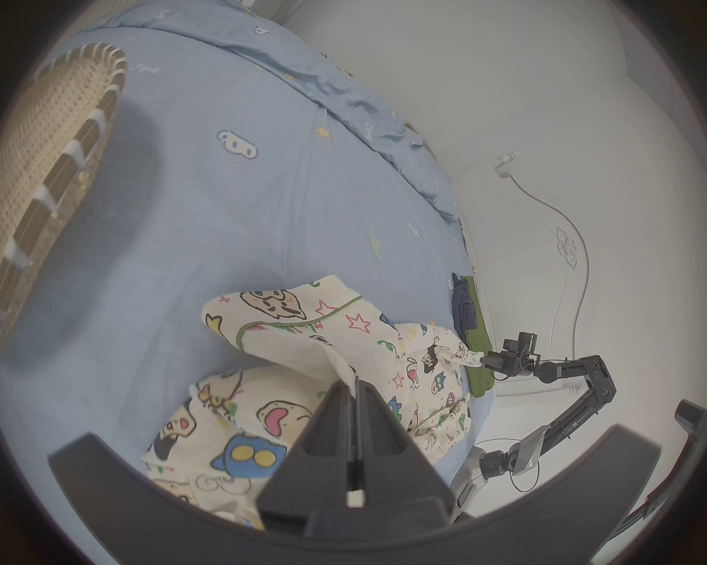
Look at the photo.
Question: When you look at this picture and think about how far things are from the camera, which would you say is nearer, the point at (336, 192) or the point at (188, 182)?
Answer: The point at (188, 182).

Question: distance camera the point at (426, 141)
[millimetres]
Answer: Approximately 1362 mm.

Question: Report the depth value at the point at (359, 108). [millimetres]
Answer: Approximately 377 mm.

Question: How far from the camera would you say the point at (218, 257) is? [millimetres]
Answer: Approximately 138 mm.

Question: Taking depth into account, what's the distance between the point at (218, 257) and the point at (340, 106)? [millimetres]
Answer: Approximately 457 mm.

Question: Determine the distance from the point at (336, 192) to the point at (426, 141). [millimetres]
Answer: Approximately 1676 mm.

